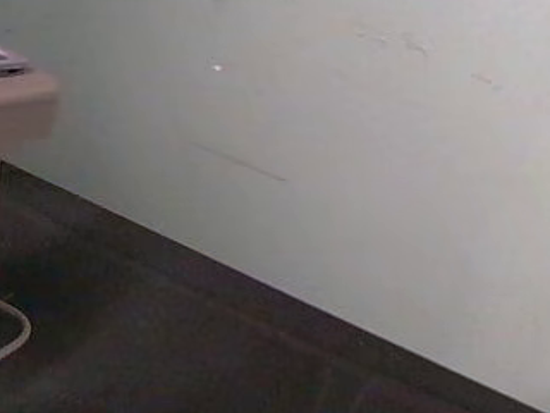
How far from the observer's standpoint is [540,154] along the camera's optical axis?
2.108ft

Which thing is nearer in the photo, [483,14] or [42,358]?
[42,358]

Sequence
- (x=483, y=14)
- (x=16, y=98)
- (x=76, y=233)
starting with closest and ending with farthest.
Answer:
(x=16, y=98) → (x=76, y=233) → (x=483, y=14)

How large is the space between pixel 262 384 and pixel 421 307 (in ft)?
1.401

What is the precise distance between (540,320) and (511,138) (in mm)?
196

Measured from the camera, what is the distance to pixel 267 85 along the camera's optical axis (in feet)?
2.389

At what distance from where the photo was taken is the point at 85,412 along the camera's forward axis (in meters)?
0.294

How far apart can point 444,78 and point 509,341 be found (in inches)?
11.33

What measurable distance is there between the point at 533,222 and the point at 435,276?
118mm

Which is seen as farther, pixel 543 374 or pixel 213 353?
pixel 543 374

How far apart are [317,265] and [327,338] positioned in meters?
0.375

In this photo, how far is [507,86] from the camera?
2.092 feet

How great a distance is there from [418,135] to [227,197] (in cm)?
23.2

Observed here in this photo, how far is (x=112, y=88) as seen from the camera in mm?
801

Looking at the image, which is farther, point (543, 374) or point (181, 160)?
point (181, 160)

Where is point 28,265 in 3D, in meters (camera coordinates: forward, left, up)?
(0.386, 0.137, -0.034)

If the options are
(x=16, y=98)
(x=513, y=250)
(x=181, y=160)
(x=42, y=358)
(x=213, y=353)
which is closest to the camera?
(x=16, y=98)

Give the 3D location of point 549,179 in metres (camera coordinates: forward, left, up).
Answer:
(0.646, -0.268, 0.026)

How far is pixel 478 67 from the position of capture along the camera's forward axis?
25.30 inches

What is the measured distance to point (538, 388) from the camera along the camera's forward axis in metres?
0.707

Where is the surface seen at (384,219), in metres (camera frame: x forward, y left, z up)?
(0.721, -0.118, -0.014)

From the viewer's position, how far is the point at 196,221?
0.810 meters

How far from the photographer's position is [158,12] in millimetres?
753
